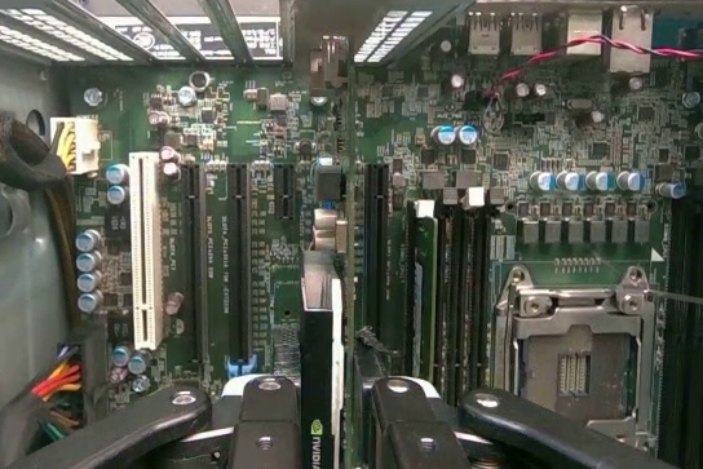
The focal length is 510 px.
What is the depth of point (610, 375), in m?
0.238
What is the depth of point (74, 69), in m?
0.223
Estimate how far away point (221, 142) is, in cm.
22.8
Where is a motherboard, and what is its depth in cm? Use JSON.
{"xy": [491, 226], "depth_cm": 23.2}
